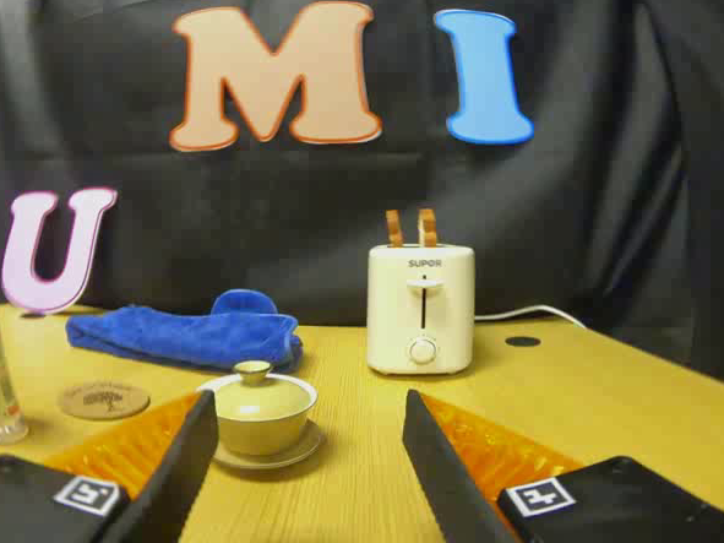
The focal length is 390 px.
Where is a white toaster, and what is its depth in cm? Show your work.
Position in the image: (419, 276)
Edge pixels: (366, 309), (473, 309)
Size in the image = 473 - 366 = 107 px
Actual size ≈ 12.6 cm
Distance = focal length * actual size / size in the image = 390 * 12.6 / 107 = 45.9 cm
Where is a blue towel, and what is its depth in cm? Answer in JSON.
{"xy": [245, 331], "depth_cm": 49.4}
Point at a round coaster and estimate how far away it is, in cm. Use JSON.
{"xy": [98, 401], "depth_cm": 31.6}
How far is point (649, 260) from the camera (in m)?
0.543
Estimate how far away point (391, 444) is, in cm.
27.5
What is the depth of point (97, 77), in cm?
71.2
